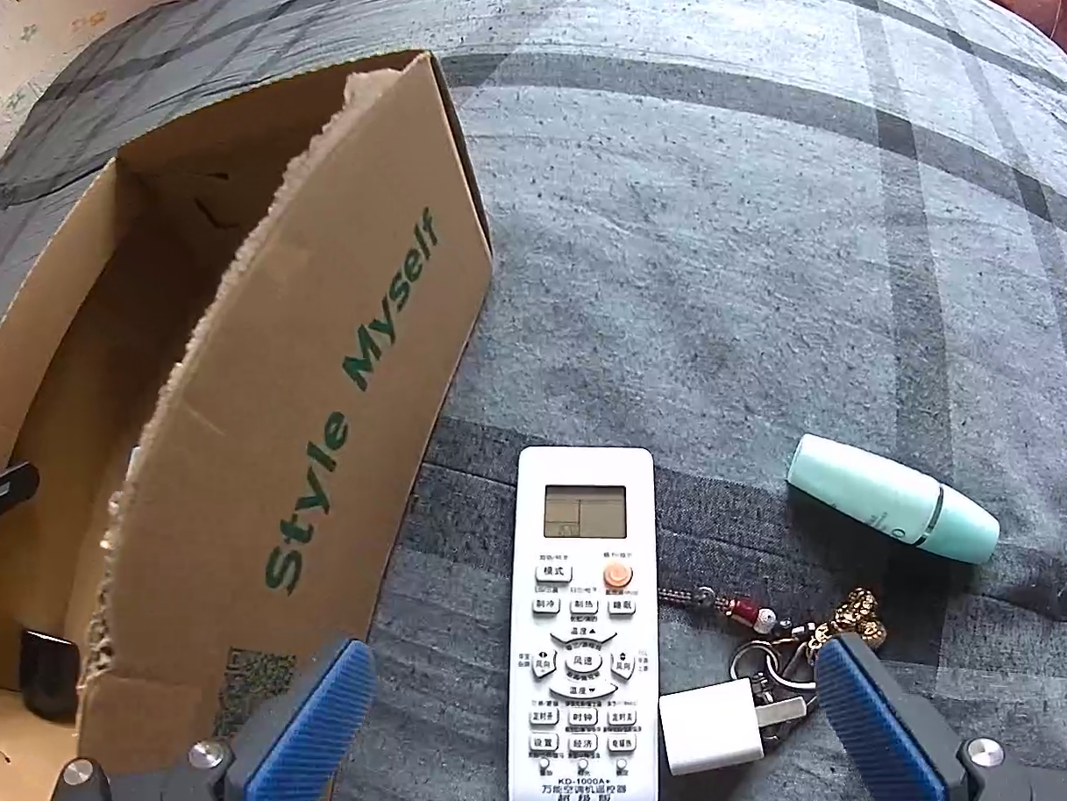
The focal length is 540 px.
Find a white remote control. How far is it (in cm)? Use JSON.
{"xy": [581, 778], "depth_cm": 14.9}
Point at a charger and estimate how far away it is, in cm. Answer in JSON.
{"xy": [713, 726], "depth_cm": 14.8}
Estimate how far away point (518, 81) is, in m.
0.29
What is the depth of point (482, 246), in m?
0.20
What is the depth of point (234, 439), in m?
0.10
